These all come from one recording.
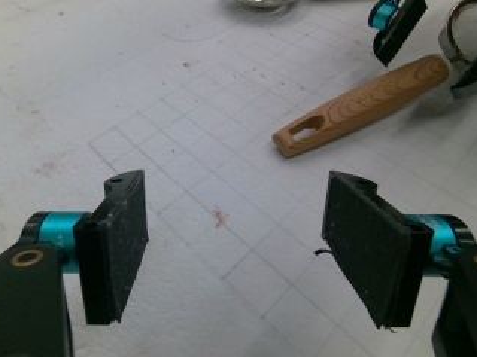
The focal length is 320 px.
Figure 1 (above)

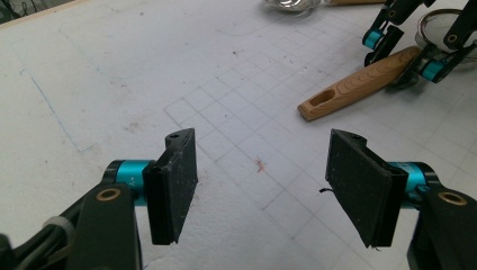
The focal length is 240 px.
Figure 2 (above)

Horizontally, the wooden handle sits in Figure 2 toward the right.
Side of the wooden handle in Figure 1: right.
